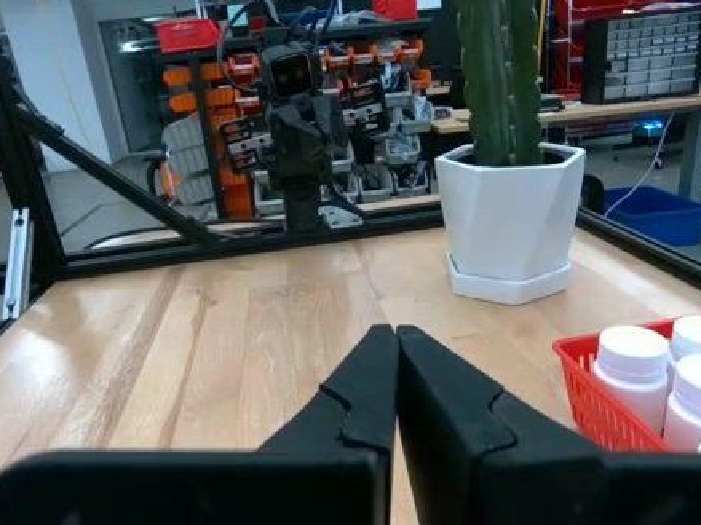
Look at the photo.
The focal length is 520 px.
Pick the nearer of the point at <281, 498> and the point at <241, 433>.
point at <281, 498>
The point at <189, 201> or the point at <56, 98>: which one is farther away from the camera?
point at <56, 98>
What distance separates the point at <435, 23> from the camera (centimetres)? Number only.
244
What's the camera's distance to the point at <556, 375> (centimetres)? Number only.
40
